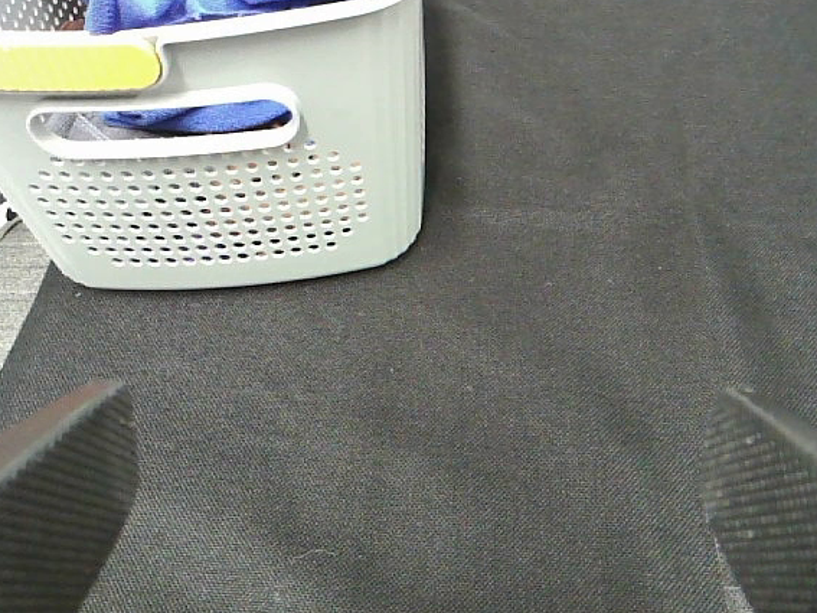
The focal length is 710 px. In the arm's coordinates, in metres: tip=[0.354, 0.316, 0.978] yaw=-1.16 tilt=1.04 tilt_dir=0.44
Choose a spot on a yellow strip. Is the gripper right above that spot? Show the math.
Yellow strip: at (64, 65)
Where the gripper would land: below the image
Offset right in the image ~ -0.148 m
Offset up in the image ~ 0.191 m
Image right, in the arm's axes = (cos(yaw), sin(yaw)) = (cos(-1.16), sin(-1.16)) = (0.399, -0.917)
Image up, in the arm's axes = (-sin(yaw), cos(yaw)) = (0.917, 0.399)
Move = offset right * image right + offset up * image up = -0.148 * (0.399, -0.917) + 0.191 * (0.917, 0.399) = (0.116, 0.212) m
New position = tip + move = (0.354, 0.316) + (0.116, 0.212) = (0.470, 0.528) m
Length of the move = sqrt(0.116**2 + 0.212**2) = 0.242 m
Lined up (within 0.02 m)? 0.242 >= 0.02, so no
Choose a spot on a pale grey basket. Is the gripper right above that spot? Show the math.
Pale grey basket: at (228, 209)
Where the gripper would land: below the image
Offset right in the image ~ -0.113 m
Offset up in the image ~ 0.209 m
Image right, in the arm's axes = (cos(yaw), sin(yaw)) = (cos(-1.16), sin(-1.16)) = (0.399, -0.917)
Image up, in the arm's axes = (-sin(yaw), cos(yaw)) = (0.917, 0.399)
Move = offset right * image right + offset up * image up = -0.113 * (0.399, -0.917) + 0.209 * (0.917, 0.399) = (0.147, 0.187) m
New position = tip + move = (0.354, 0.316) + (0.147, 0.187) = (0.501, 0.503) m
Length of the move = sqrt(0.147**2 + 0.187**2) = 0.238 m
Lined up (within 0.02 m)? 0.238 >= 0.02, so no
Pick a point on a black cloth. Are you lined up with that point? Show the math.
Black cloth: at (617, 225)
Where the gripper would land: below the image
Offset right in the image ~ 0.119 m
Offset up in the image ~ 0.257 m
Image right, in the arm's axes = (cos(yaw), sin(yaw)) = (cos(-1.16), sin(-1.16)) = (0.399, -0.917)
Image up, in the arm's axes = (-sin(yaw), cos(yaw)) = (0.917, 0.399)
Move = offset right * image right + offset up * image up = 0.119 * (0.399, -0.917) + 0.257 * (0.917, 0.399) = (0.283, -0.007) m
New position = tip + move = (0.354, 0.316) + (0.283, -0.007) = (0.637, 0.309) m
Length of the move = sqrt(0.283**2 + (-0.007)**2) = 0.283 m
Lined up (within 0.02 m)? 0.283 >= 0.02, so no
